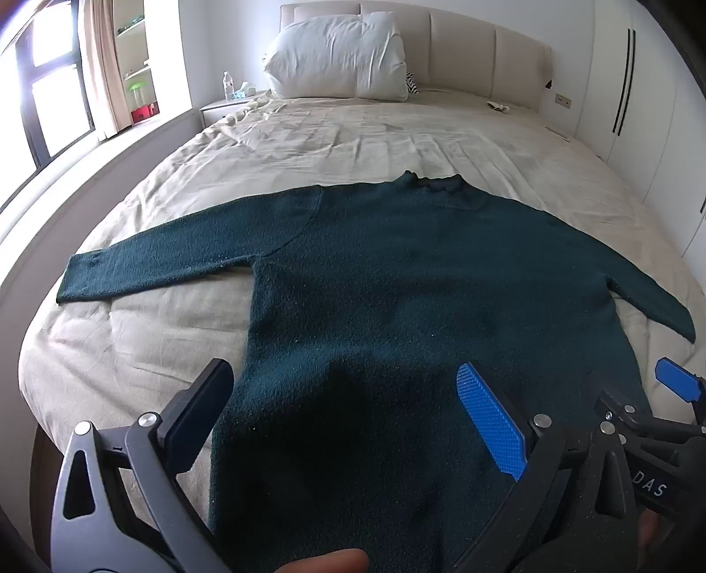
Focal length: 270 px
Could you estimate how much farther the sweater at column 397, row 287 is from the camera than the spot at pixel column 354, row 510?
Answer:
around 6.2 in
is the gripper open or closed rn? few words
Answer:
It's open
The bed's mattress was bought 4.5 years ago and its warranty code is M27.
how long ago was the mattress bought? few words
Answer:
4.5 years ago
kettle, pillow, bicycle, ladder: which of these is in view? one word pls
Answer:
Pillow
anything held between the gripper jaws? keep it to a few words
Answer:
No, nothing held
The spot at pixel column 475, row 80 or the bed at column 353, row 132, which one's closer?
Answer:
the bed at column 353, row 132
What depth would a depth sensor at the camera report for the white pillow at column 340, row 57?
Answer:
around 35.8 in
